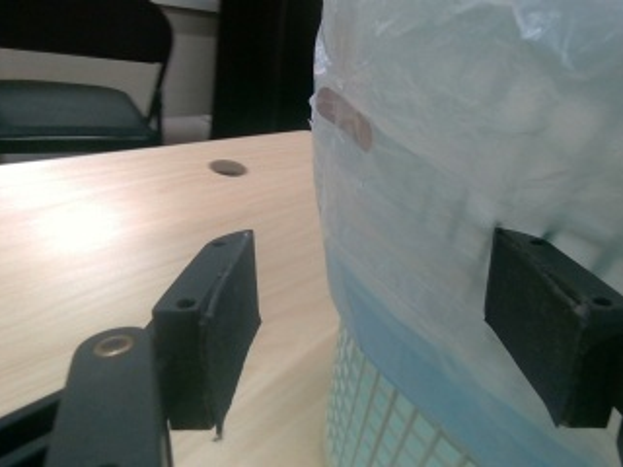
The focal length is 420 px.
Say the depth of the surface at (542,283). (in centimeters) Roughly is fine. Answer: 8 centimeters.
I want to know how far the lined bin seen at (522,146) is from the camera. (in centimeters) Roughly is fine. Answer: 9 centimeters.
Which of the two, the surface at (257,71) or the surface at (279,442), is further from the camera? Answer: The surface at (257,71).
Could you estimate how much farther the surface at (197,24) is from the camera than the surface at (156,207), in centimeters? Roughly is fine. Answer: 129 centimeters.
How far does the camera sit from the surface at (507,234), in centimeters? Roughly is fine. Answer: 10 centimeters.
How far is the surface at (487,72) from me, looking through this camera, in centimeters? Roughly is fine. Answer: 9 centimeters.
